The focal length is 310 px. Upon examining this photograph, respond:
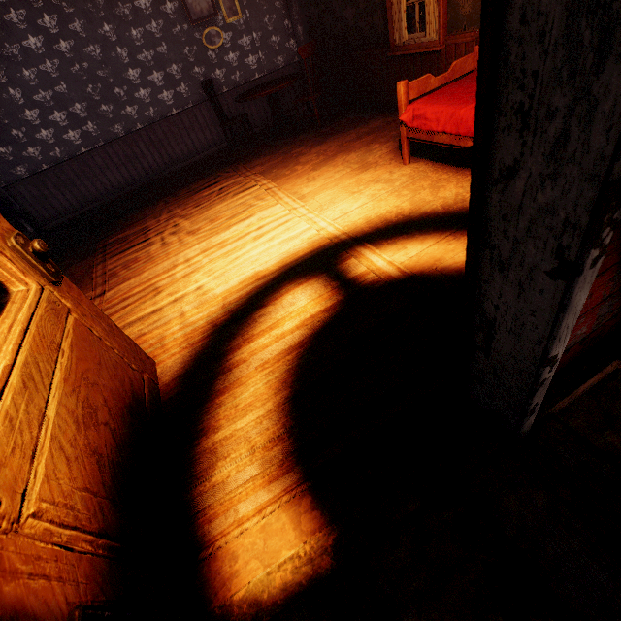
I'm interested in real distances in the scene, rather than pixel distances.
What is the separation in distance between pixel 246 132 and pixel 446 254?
530 cm

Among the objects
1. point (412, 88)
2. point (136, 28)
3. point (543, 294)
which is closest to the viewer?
point (543, 294)

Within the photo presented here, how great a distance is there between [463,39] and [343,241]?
318 cm

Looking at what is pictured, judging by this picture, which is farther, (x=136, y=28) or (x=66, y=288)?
(x=136, y=28)

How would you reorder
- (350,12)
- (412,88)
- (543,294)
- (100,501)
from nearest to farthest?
(543,294)
(100,501)
(412,88)
(350,12)

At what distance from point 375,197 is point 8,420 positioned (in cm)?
320

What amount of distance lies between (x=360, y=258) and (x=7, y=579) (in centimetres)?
238

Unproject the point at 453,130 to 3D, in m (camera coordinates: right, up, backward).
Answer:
(1.29, 1.62, -2.80)

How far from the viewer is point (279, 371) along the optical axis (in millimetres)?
1964

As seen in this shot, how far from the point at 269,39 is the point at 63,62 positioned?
398cm

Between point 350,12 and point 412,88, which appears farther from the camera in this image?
point 350,12

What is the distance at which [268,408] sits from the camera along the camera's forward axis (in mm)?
1796

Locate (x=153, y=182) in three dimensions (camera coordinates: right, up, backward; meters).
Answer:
(-3.27, 2.66, -6.48)

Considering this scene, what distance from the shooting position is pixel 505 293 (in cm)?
93

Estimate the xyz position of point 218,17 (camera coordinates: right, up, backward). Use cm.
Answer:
(-182, 582, -618)

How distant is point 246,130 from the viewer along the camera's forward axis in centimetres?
602

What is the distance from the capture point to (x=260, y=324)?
232 centimetres

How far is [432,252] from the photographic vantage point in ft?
7.86

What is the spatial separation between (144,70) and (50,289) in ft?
22.1

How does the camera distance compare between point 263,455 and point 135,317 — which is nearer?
point 263,455

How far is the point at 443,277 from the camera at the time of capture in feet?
7.14

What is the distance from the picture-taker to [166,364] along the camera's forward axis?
2297 mm

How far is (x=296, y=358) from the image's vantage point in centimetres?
200
